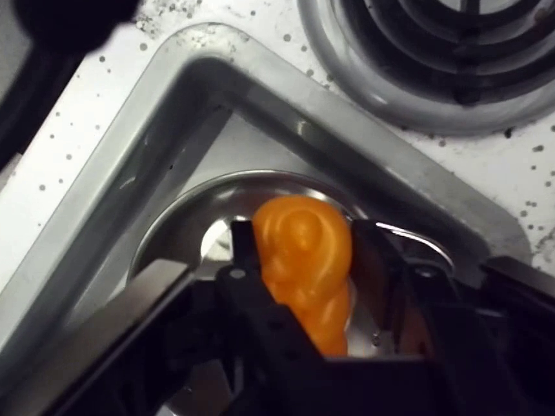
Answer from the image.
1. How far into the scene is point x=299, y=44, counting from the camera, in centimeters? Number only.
19.8
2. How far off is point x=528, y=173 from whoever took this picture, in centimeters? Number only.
20.5
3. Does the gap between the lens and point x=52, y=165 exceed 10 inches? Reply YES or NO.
NO
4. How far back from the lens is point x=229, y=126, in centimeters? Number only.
23.3
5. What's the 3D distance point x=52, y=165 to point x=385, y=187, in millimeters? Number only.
145
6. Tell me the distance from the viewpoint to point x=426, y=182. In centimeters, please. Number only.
20.0
